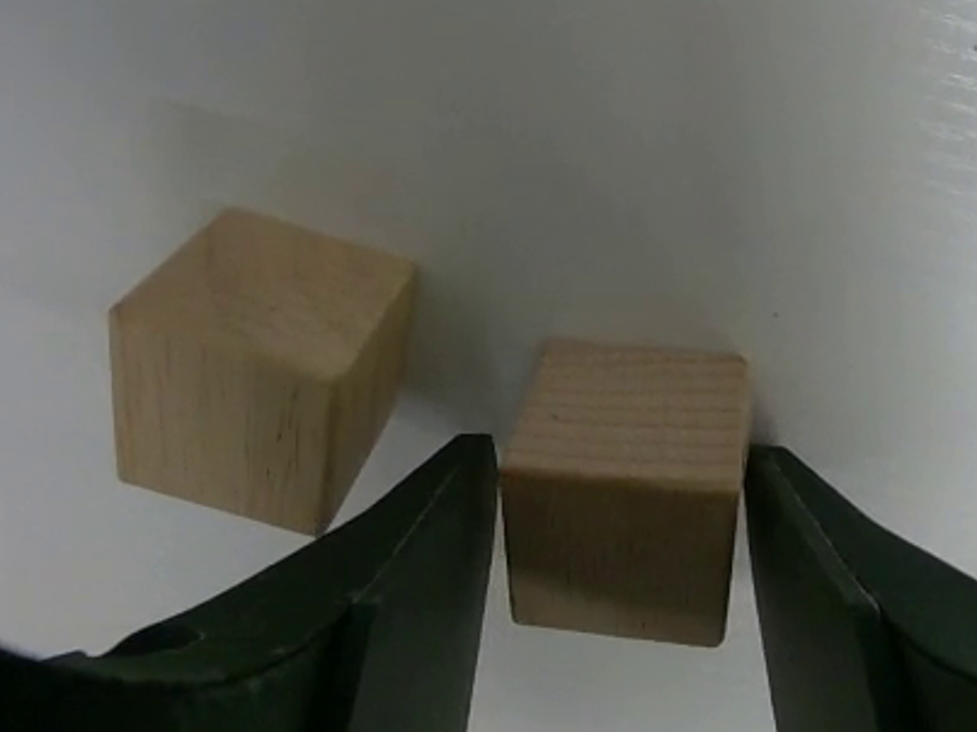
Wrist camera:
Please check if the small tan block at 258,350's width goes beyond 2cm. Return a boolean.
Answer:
True
